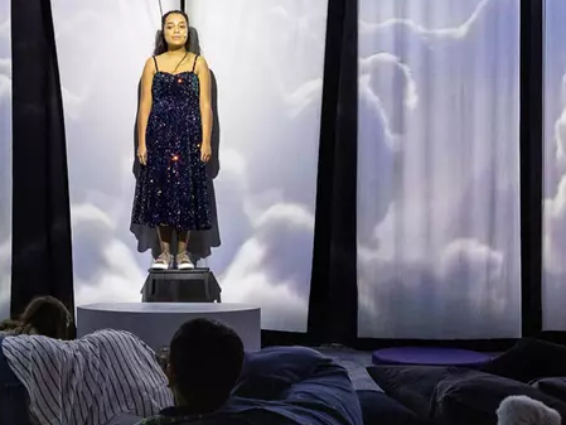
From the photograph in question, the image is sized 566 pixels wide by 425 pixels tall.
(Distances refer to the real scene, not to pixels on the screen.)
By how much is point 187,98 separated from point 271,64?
0.54 meters

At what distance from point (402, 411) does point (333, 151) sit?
2.45 metres

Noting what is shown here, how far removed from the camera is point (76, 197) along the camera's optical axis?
5.44 meters

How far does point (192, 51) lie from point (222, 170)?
2.32 feet

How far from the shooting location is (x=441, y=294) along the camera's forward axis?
17.3 ft

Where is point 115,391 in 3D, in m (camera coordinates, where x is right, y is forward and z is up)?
(-0.40, 2.48, -0.43)

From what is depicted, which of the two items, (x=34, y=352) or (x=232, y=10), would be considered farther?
(x=232, y=10)

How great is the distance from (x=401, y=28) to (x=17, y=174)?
80.6 inches

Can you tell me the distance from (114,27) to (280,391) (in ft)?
10.8

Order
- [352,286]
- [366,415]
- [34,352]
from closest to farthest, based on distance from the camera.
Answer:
[34,352] → [366,415] → [352,286]

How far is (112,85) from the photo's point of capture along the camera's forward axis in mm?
5454

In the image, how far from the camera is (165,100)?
16.7 ft

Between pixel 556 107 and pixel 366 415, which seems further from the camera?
pixel 556 107

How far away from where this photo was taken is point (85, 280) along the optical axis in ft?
17.9

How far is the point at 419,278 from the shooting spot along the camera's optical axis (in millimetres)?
5255

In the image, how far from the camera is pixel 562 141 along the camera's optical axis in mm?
5255

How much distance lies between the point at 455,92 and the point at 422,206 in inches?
22.6

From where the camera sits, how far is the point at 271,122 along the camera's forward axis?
540cm

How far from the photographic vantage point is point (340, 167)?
5.24m

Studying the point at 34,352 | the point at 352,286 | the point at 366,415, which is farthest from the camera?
the point at 352,286

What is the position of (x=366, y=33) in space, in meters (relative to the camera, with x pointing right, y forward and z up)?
(0.40, 5.25, 0.88)

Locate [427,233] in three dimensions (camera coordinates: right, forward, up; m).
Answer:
(0.70, 5.26, -0.10)
